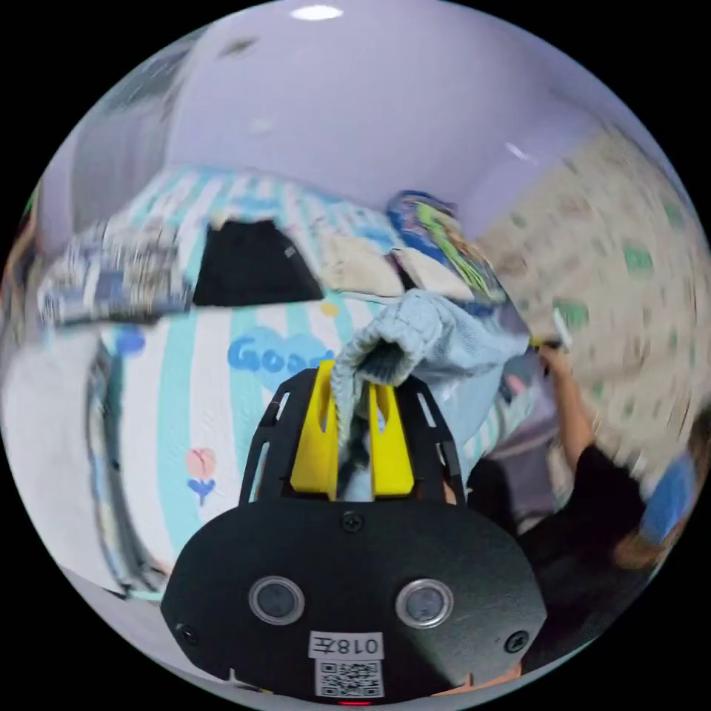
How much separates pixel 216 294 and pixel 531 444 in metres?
1.842

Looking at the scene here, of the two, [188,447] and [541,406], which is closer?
[188,447]

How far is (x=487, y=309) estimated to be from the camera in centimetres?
147.0

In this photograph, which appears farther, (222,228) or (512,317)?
(512,317)

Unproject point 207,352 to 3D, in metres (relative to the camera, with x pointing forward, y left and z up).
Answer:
(0.418, 0.354, 0.019)

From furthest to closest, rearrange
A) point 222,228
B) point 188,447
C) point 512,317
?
point 512,317 > point 222,228 > point 188,447

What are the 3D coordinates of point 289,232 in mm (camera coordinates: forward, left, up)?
(811, 309, 584)

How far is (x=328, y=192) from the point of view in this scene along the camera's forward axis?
131.7cm

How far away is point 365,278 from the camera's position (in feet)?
2.663

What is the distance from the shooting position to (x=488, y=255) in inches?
58.46

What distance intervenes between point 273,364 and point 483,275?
1.527m

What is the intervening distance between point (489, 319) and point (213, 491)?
199.1cm

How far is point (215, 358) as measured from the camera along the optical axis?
0.423 meters

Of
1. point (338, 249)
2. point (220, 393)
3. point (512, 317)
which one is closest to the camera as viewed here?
point (220, 393)

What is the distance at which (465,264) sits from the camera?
4.022 ft

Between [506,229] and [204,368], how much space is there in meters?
2.137

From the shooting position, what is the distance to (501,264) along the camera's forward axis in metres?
1.400

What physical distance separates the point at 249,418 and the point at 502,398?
130.4cm

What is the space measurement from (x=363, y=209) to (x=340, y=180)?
0.304m

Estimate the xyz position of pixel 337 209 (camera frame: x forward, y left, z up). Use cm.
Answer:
(119.9, 13.6, 102.8)

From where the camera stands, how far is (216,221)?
24.13 inches

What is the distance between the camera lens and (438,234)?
133.2 cm

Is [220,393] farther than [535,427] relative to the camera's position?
No
